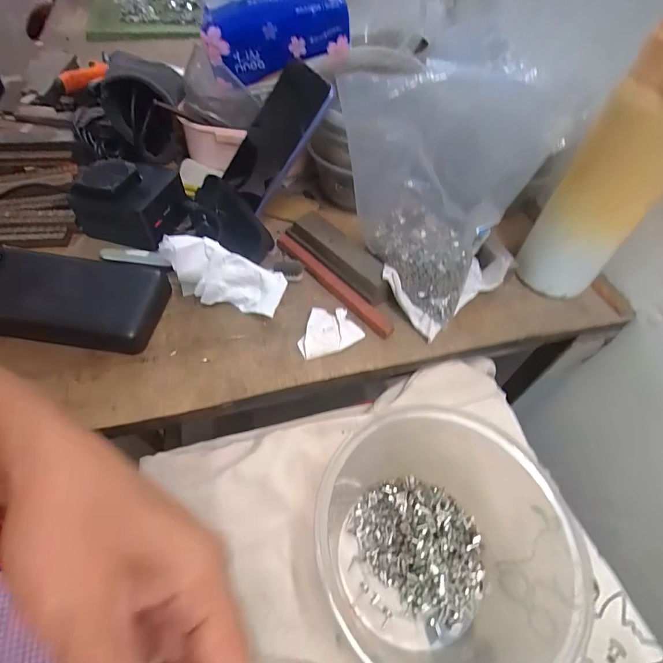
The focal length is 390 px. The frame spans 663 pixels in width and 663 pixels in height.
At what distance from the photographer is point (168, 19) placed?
2.424 feet

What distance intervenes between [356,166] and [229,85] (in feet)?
0.553

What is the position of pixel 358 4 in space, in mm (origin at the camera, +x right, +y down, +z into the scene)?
(32, -393, 470)

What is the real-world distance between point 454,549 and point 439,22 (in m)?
0.563

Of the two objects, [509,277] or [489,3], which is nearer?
[509,277]

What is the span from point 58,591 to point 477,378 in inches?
12.26

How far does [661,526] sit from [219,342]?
0.554 m

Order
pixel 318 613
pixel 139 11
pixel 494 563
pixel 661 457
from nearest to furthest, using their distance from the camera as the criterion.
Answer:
pixel 318 613
pixel 494 563
pixel 661 457
pixel 139 11

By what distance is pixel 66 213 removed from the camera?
0.377 meters

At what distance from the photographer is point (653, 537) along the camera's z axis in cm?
46.9

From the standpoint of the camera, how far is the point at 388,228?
369 millimetres

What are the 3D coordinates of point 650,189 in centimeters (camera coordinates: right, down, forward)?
(23.4, -10.4, 28.7)

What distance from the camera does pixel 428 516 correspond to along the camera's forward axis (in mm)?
272

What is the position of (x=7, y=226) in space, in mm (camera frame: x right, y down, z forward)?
(-302, -98, 364)

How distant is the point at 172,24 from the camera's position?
2.432 ft

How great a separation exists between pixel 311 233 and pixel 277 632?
29.7cm

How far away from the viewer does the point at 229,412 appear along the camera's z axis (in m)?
0.348

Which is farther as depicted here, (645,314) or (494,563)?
(645,314)

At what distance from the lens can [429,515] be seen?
0.272 metres

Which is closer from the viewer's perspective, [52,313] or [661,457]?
[52,313]

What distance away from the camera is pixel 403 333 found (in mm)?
335

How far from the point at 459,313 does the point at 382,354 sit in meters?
0.090

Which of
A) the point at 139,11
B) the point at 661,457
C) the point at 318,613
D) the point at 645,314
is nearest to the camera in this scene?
the point at 318,613
